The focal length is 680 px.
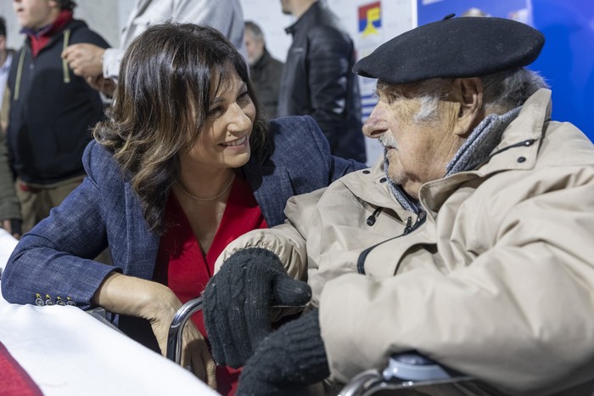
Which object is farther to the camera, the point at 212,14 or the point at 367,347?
the point at 212,14

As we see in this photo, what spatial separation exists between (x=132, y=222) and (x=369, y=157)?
3.23 metres

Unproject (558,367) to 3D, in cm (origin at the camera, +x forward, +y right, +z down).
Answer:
(102, 40, 26)

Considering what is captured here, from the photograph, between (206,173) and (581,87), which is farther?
(581,87)

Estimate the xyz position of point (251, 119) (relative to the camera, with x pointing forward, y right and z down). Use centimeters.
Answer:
(190, -13, -22)

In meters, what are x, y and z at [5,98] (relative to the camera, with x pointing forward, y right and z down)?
(4.14, -1.79, -0.61)

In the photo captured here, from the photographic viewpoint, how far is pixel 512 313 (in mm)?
988

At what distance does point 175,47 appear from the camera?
178 centimetres

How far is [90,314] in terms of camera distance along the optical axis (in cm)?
152

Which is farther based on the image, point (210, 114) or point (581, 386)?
point (210, 114)

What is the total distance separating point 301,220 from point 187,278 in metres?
0.38

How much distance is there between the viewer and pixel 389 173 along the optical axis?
160 cm

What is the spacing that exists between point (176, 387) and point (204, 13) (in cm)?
182

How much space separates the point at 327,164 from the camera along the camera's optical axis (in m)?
2.00

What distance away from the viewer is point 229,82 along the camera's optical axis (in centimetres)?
183

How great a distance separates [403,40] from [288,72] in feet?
7.75

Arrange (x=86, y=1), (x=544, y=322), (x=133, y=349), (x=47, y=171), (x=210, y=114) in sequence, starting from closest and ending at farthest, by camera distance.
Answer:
1. (x=544, y=322)
2. (x=133, y=349)
3. (x=210, y=114)
4. (x=47, y=171)
5. (x=86, y=1)

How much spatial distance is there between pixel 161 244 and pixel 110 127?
37 centimetres

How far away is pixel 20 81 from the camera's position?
3.61 m

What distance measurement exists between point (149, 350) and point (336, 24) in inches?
110

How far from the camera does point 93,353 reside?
4.00ft

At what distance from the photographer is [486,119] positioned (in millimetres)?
1383

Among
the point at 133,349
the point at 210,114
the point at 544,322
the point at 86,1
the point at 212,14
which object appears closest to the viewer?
the point at 544,322
